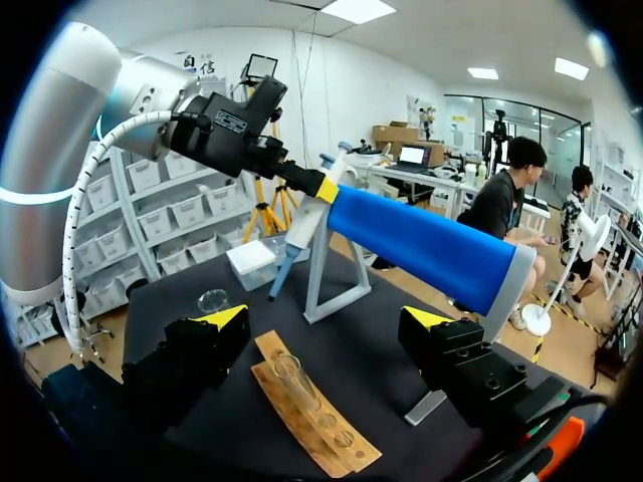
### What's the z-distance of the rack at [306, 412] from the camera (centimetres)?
It's 18.0 cm away.

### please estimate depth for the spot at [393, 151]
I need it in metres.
I'd say 2.857 m.

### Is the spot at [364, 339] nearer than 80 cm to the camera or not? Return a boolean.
True

